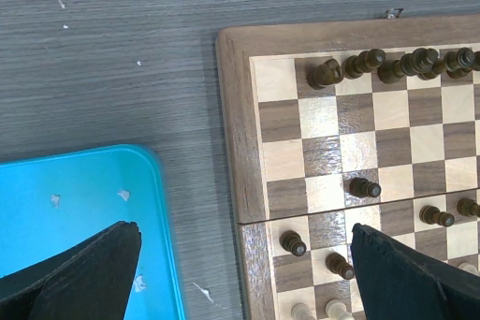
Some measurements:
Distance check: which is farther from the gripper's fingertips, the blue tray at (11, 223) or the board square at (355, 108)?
The blue tray

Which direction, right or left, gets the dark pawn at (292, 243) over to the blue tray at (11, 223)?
Left

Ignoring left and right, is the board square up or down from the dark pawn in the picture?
Up

